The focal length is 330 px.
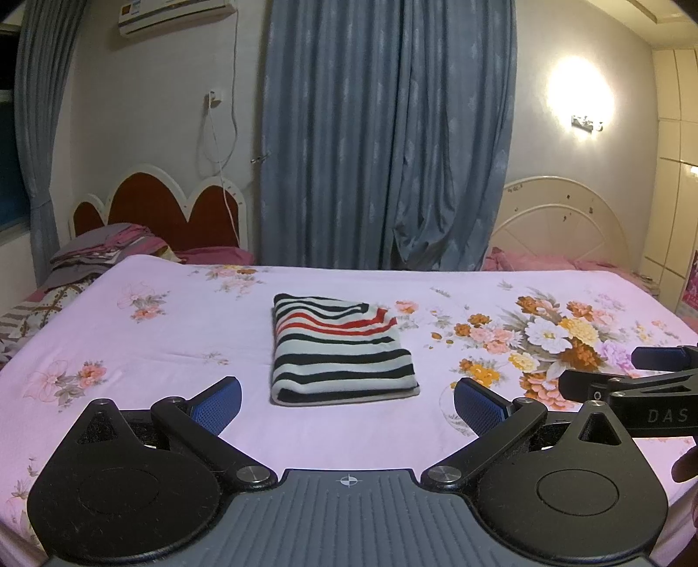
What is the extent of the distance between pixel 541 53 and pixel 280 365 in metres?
2.539

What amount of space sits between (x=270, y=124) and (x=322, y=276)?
1.268m

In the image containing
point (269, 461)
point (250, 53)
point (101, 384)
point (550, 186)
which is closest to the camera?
point (269, 461)

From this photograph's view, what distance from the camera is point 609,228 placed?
6.633ft

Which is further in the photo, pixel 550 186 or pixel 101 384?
pixel 550 186

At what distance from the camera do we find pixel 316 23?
1389mm

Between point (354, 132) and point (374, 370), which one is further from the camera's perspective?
point (354, 132)

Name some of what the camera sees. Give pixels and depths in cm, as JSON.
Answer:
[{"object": "cream headboard", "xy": [563, 222], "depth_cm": 199.5}, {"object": "red scalloped headboard", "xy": [162, 209], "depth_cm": 179.2}, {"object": "bed", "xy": [153, 349], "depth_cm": 52.8}, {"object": "striped garment", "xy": [338, 349], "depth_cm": 51.4}, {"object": "lit wall lamp", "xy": [585, 122], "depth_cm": 169.1}, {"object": "pink floral sheet", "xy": [545, 332], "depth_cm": 66.4}]

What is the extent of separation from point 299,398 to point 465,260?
1703 millimetres

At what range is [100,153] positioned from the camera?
161.6 cm

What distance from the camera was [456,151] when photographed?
1670 millimetres

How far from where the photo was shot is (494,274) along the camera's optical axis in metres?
0.978

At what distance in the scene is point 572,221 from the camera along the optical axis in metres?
1.993

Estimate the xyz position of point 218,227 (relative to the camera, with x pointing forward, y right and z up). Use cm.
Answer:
(188.1, -81.4, 46.3)

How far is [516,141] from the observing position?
69.65 inches

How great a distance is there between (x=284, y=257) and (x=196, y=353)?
1.479 m

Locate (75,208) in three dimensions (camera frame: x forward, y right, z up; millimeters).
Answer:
(1699, -2019, 688)

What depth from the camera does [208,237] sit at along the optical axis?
6.205 feet
